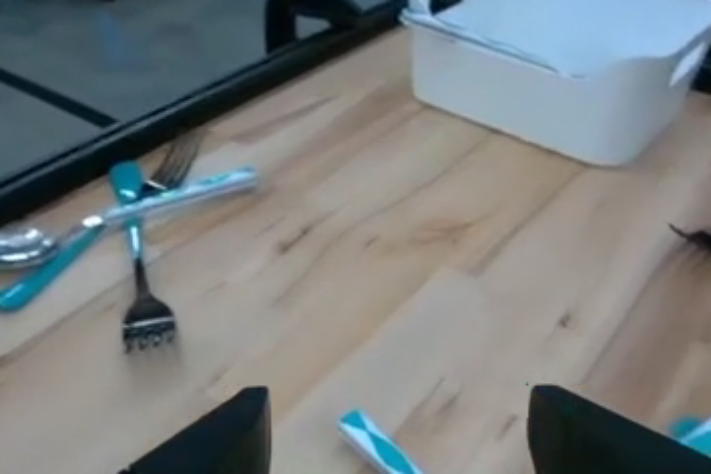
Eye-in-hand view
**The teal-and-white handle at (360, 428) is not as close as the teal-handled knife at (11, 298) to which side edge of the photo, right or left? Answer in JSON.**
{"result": "left"}

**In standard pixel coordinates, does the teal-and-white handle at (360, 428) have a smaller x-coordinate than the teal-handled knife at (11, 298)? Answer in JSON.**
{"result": "no"}

